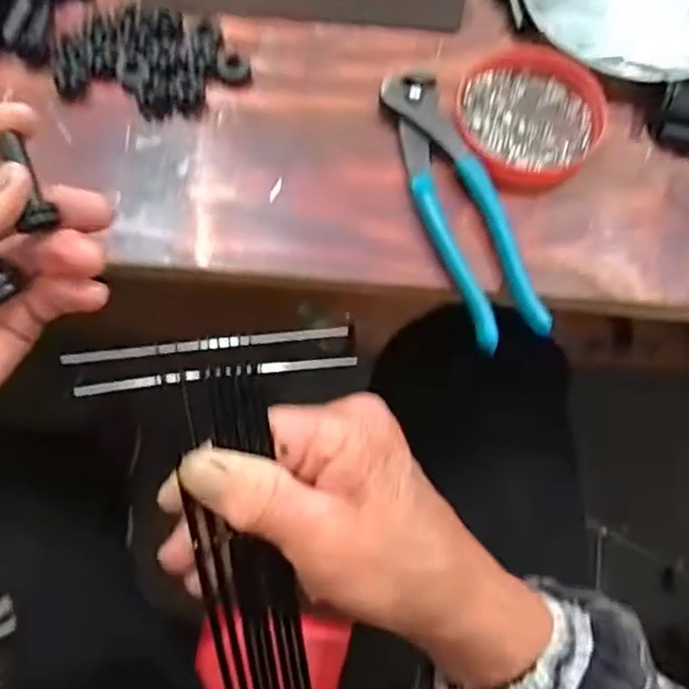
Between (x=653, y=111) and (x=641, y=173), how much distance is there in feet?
0.126

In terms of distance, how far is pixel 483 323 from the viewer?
1.060ft

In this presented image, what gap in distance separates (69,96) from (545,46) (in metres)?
0.274

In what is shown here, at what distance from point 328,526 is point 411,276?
0.524 feet

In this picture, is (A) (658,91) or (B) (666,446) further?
(B) (666,446)

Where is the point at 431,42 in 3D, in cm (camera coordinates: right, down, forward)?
(5.2, -18.1, 39.8)

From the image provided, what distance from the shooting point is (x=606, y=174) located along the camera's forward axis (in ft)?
1.216

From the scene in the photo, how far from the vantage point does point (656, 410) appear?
1.306m

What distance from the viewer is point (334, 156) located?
370 mm

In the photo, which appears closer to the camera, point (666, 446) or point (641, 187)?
point (641, 187)

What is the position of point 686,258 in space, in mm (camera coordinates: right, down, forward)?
(184, -46, 357)

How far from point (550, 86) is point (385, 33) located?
0.343 ft

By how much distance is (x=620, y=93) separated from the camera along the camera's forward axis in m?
0.387

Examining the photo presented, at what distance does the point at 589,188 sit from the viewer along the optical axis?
36.5 centimetres

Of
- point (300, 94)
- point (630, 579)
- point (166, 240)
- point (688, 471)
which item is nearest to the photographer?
point (166, 240)

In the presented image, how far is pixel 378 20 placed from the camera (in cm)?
40.7

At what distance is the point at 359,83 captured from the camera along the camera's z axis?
38.2cm

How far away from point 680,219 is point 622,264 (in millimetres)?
48

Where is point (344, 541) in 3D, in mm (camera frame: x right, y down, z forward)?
(0, 66, 223)

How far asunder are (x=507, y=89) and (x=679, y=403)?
42.24 inches

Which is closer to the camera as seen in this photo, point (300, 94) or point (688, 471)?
point (300, 94)

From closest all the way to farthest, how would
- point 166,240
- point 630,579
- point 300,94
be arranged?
point 166,240, point 300,94, point 630,579

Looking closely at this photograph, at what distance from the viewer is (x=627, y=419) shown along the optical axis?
53.29 inches
